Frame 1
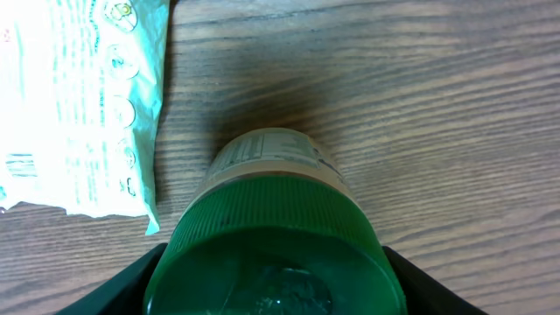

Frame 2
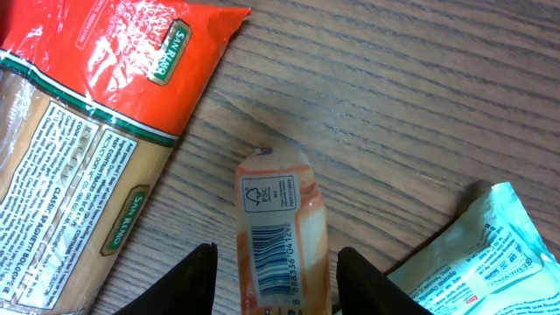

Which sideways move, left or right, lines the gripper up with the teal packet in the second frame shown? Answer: right
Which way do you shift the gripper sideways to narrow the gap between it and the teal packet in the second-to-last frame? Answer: left
